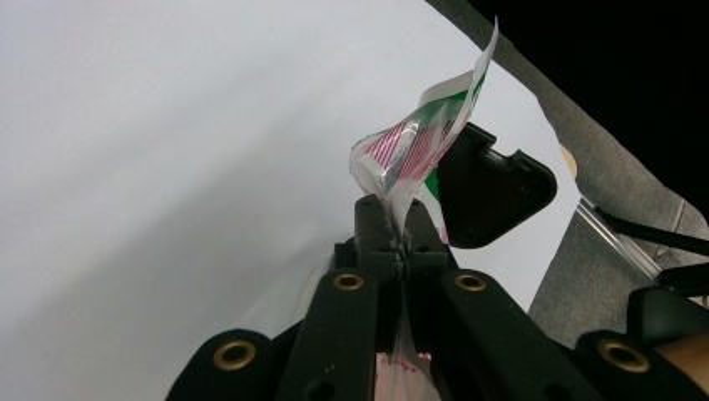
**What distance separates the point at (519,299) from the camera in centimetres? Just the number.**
32

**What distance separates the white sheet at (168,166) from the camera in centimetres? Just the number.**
27

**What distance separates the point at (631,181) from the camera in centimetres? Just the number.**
137

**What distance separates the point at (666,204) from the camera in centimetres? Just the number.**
138

